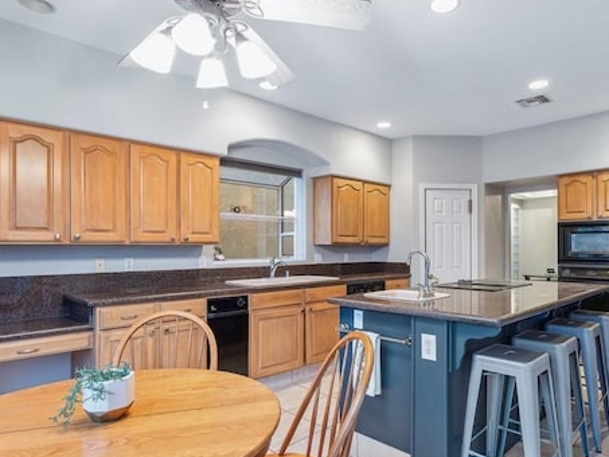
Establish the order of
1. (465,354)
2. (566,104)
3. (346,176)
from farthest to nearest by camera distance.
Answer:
(346,176)
(566,104)
(465,354)

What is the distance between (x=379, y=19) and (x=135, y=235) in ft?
7.70

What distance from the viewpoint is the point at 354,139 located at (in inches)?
191

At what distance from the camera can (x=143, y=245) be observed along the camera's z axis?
3.46 meters

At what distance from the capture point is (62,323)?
2.81m

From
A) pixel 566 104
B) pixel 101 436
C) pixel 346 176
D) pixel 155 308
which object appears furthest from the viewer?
pixel 346 176

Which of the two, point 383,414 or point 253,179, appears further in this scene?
point 253,179

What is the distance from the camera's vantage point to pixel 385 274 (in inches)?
182

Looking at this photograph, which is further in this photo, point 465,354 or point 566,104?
point 566,104

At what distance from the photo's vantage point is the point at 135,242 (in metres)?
3.25

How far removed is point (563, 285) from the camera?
307 centimetres

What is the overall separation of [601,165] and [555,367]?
120 inches

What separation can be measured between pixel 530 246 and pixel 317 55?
458cm

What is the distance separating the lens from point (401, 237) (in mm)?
5047

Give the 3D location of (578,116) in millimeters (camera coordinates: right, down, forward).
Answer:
(2998, -1227, 4071)

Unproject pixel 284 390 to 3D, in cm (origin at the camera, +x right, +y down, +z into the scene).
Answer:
(-17, 147, 360)

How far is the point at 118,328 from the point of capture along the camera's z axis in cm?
281

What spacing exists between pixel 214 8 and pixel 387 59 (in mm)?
1564

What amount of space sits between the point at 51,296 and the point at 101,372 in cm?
217

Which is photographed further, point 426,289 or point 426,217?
point 426,217

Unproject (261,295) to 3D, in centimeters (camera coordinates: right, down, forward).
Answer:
(-35, 58, 349)

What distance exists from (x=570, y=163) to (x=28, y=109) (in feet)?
16.0

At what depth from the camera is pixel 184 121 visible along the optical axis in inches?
140
